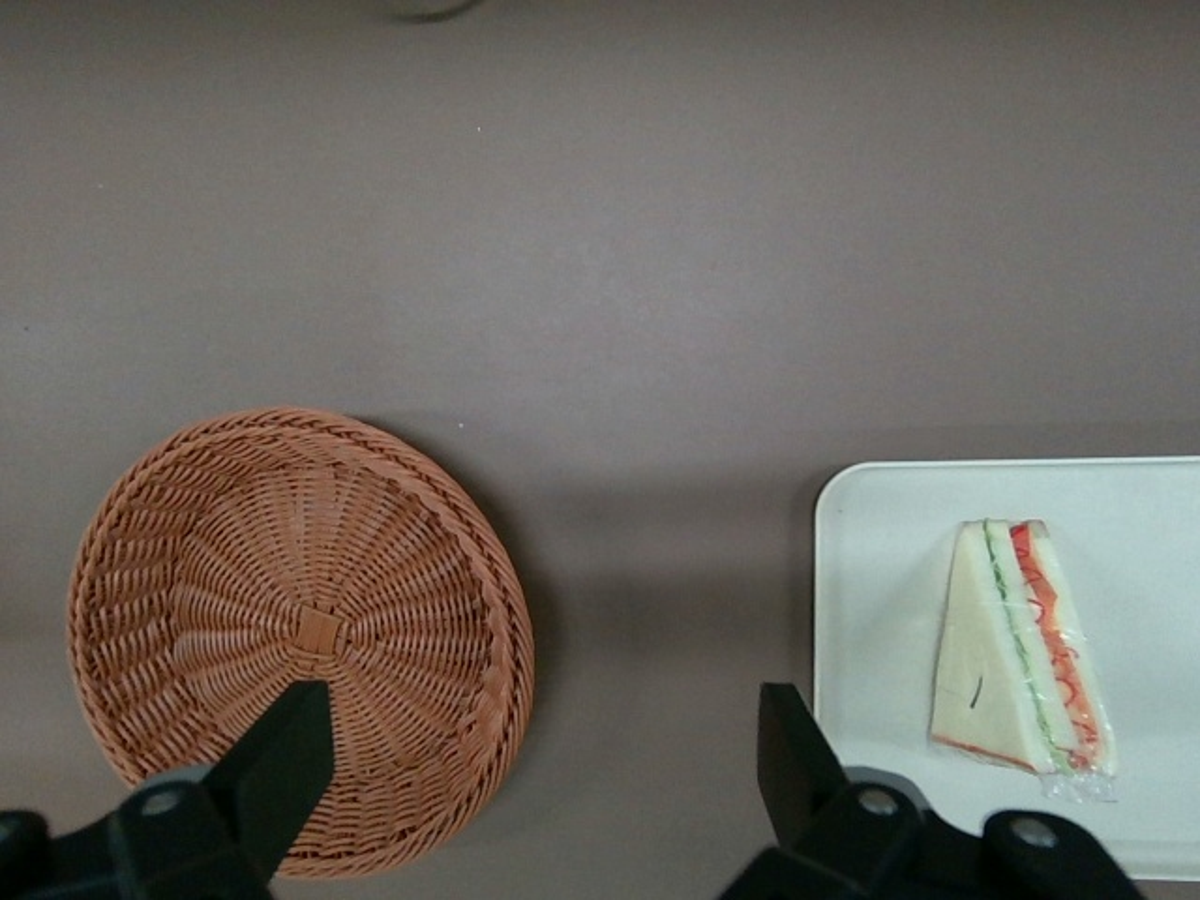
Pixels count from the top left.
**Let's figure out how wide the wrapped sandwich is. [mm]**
82 mm

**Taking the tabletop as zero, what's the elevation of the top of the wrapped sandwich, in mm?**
109 mm

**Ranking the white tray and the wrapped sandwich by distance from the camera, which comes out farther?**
The white tray

